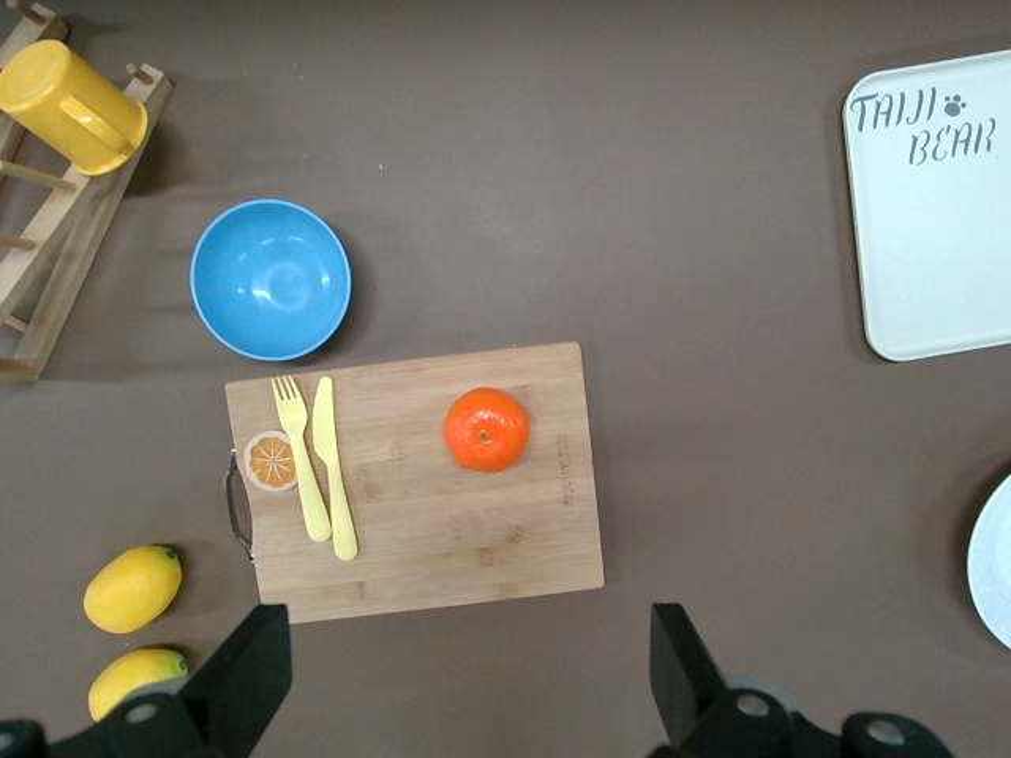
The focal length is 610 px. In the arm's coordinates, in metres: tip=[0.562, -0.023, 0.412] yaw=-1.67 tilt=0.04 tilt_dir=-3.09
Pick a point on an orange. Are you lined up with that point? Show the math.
Orange: at (485, 427)
Going straight down, the gripper lands at: (495, 405)
Offset right in the picture ≈ -0.008 m
Offset up in the picture ≈ -0.018 m
Picture right, in the arm's axes = (cos(yaw), sin(yaw)) = (cos(-1.67), sin(-1.67)) = (-0.099, -0.995)
Picture up, in the arm's axes = (-sin(yaw), cos(yaw)) = (0.995, -0.099)
Move = offset right × picture right + offset up × picture up = -0.008 × (-0.099, -0.995) + (-0.018) × (0.995, -0.099) = (-0.017, 0.010) m
Goal = tip + move = (0.562, -0.023) + (-0.017, 0.010) = (0.545, -0.013) m
Length of the move = √((-0.017)² + 0.010²) = 0.01972 m
Lined up (within 0.02 m)? 0.01972 < 0.02, so yes
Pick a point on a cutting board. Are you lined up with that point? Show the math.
Cutting board: at (451, 536)
Going straight down, the gripper lands at: (495, 405)
Offset right in the picture ≈ -0.046 m
Offset up in the picture ≈ -0.132 m
Picture right, in the arm's axes = (cos(yaw), sin(yaw)) = (cos(-1.67), sin(-1.67)) = (-0.099, -0.995)
Picture up, in the arm's axes = (-sin(yaw), cos(yaw)) = (0.995, -0.099)
Move = offset right × picture right + offset up × picture up = -0.046 × (-0.099, -0.995) + (-0.132) × (0.995, -0.099) = (-0.127, 0.059) m
Goal = tip + move = (0.562, -0.023) + (-0.127, 0.059) = (0.435, 0.036) m
Length of the move = √((-0.127)² + 0.059²) = 0.140 m
Lined up (within 0.02 m)? 0.140 ≥ 0.02, so no
